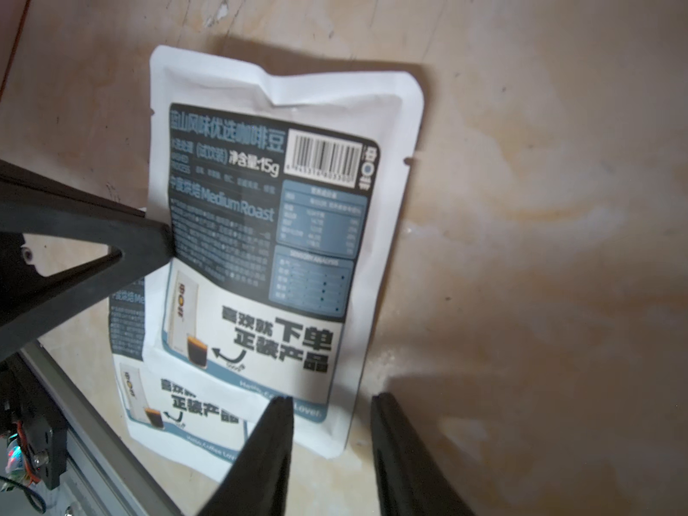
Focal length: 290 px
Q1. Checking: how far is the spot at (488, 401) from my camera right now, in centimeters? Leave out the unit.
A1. 8.6

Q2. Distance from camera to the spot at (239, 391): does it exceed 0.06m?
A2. yes

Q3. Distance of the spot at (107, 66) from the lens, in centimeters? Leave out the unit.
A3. 15.7

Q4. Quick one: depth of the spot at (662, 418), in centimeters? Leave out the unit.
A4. 7.1

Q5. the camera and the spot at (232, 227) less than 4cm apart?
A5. no

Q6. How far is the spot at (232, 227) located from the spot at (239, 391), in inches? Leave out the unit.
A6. 2.4

